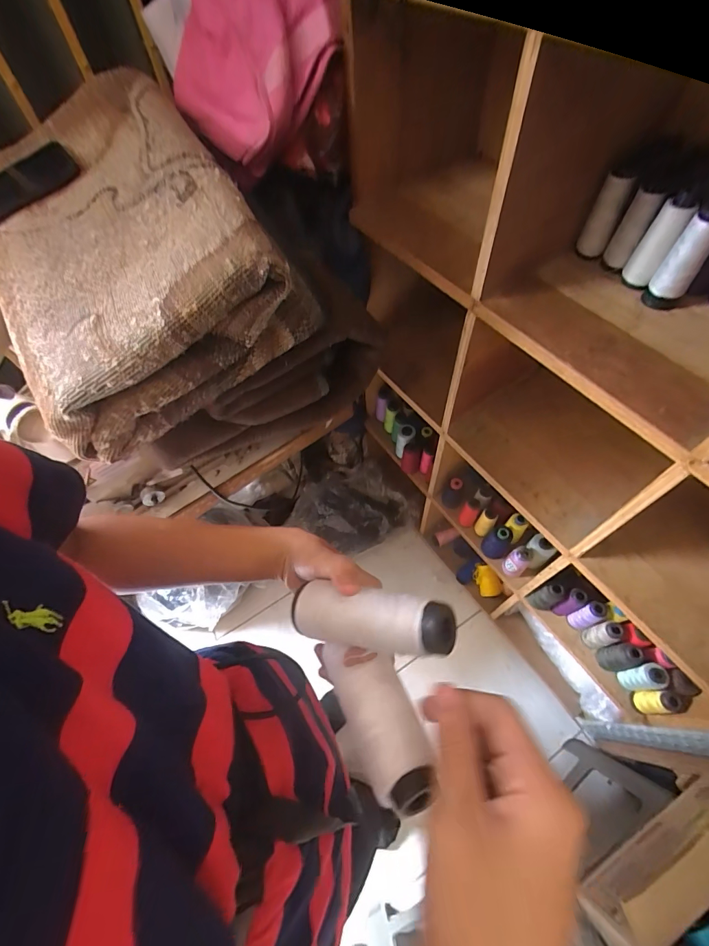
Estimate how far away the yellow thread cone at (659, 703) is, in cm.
78.0
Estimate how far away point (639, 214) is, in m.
0.512
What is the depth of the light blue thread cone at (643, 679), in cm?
80.0
